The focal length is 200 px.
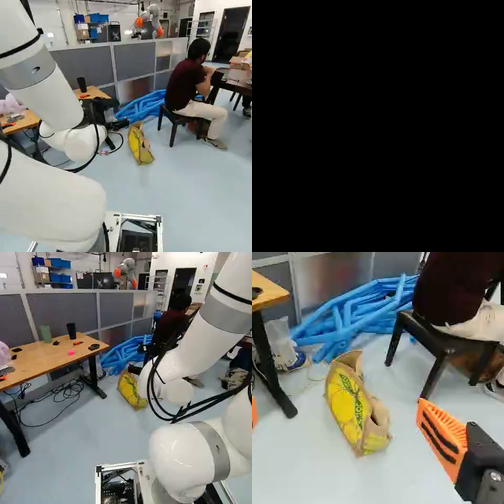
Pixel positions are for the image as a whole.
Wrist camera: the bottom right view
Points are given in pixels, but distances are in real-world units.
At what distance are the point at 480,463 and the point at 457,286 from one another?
0.976m

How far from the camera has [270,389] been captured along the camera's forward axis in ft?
3.856

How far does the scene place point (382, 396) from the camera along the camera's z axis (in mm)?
1334

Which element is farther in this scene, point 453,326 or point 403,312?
point 403,312

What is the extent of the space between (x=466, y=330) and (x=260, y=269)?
1.200m

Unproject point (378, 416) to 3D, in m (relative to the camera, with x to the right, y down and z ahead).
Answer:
(-0.002, 0.164, 0.904)

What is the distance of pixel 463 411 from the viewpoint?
1.354 m

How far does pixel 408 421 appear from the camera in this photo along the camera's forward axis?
1237 mm

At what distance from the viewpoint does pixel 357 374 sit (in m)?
1.039

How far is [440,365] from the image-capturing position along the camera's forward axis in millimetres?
1111

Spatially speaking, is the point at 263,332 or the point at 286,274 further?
the point at 286,274

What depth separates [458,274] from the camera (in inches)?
36.21

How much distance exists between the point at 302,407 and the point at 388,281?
159.3 cm

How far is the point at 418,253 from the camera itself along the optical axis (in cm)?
242.0

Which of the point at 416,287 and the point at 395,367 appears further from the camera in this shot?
the point at 395,367

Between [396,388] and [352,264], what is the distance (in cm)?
112.8

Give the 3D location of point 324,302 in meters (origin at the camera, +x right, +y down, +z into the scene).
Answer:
(-0.455, -0.658, 1.651)
